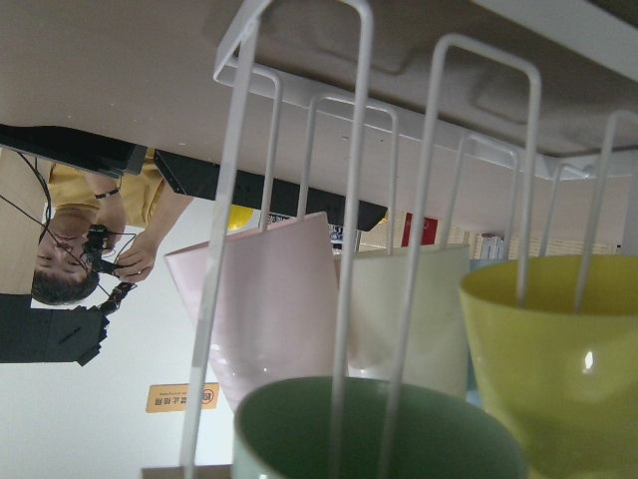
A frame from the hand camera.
<question>Which sits further from the lens, the spot at pixel [12, 107] or the spot at pixel [29, 26]?</question>
<answer>the spot at pixel [12, 107]</answer>
<question>Compute the depth of the spot at pixel [504, 463] in camera coordinates.</question>
<answer>13.1 centimetres</answer>
<question>Can you tell how far the spot at pixel [9, 221] is from the camera?</question>
<answer>97.5 centimetres</answer>
<question>Estimate the camera's range to the spot at pixel [326, 373].</question>
<answer>19.7 centimetres</answer>
<question>Tell me the distance from the camera to the spot at pixel [543, 29].</question>
<answer>12.3 centimetres</answer>
<question>Give me the depth of the spot at pixel [478, 111].</question>
<answer>23.9 centimetres</answer>
<question>Please give distance of the spot at pixel [326, 373] from the spot at pixel [29, 26].</question>
<answer>21.6 centimetres</answer>
